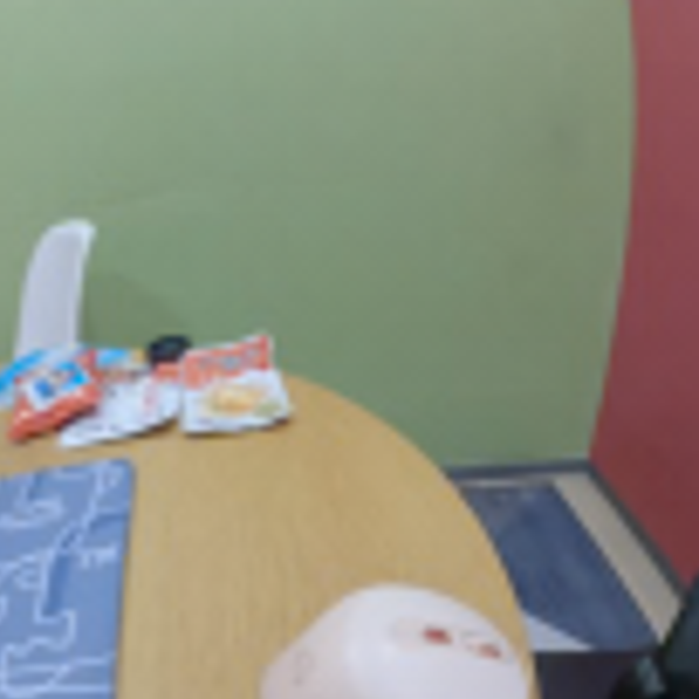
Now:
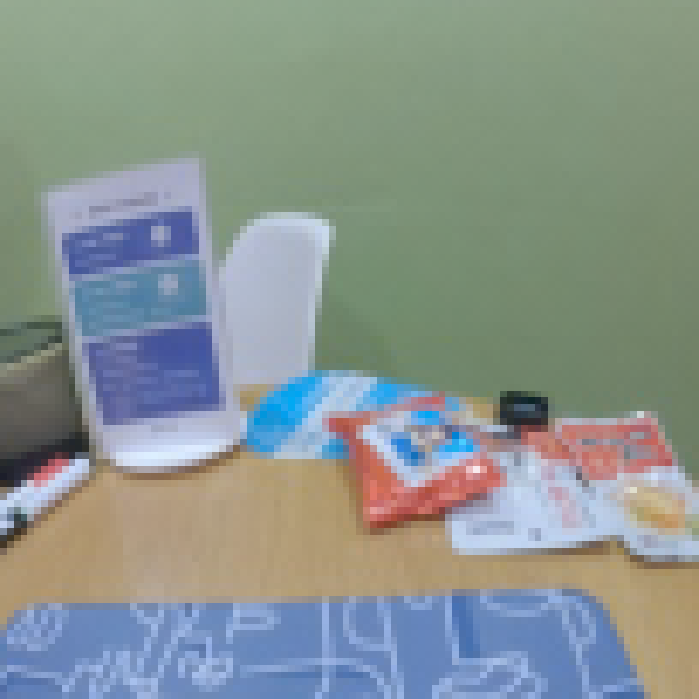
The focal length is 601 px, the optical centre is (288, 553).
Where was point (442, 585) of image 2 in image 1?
[35, 467]
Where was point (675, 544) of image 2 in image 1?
[227, 421]
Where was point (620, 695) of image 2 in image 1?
[111, 513]
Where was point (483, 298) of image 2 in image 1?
[269, 264]
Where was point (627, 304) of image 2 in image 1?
[412, 252]
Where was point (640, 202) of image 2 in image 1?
[417, 156]
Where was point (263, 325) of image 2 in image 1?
[49, 315]
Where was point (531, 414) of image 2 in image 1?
[170, 351]
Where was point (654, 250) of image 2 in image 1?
[436, 198]
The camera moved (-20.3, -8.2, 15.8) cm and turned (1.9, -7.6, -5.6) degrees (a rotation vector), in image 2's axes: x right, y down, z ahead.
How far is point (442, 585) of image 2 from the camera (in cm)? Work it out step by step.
Match in image 1: (35, 467)
Lens distortion: too large to triangulate
Estimated depth ≈ 29.3 cm
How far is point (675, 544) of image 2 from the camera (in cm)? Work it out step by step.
Match in image 1: (227, 421)
Lens distortion: too large to triangulate
Estimated depth ≈ 29.8 cm
